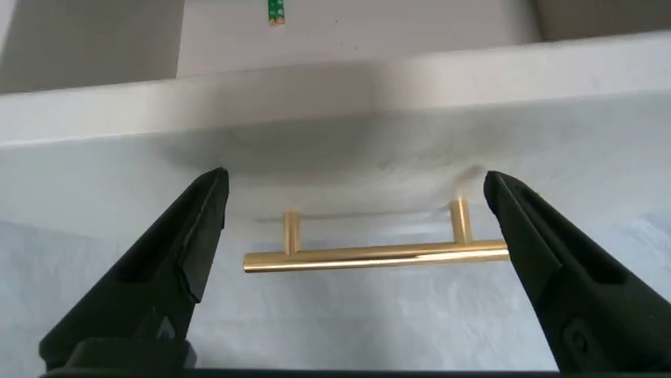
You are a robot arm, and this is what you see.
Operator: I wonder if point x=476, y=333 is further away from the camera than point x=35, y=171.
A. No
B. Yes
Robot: B
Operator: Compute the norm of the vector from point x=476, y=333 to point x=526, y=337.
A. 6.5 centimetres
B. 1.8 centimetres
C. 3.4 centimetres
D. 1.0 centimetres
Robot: C
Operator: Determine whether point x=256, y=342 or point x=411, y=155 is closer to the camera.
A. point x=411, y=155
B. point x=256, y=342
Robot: A
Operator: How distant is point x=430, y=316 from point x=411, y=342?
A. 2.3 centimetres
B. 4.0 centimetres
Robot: A
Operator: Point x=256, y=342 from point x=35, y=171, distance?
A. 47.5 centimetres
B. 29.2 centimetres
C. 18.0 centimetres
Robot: C
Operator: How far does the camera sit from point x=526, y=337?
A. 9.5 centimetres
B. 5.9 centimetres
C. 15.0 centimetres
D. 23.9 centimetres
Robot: D
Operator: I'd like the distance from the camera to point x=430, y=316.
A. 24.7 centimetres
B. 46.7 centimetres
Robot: A
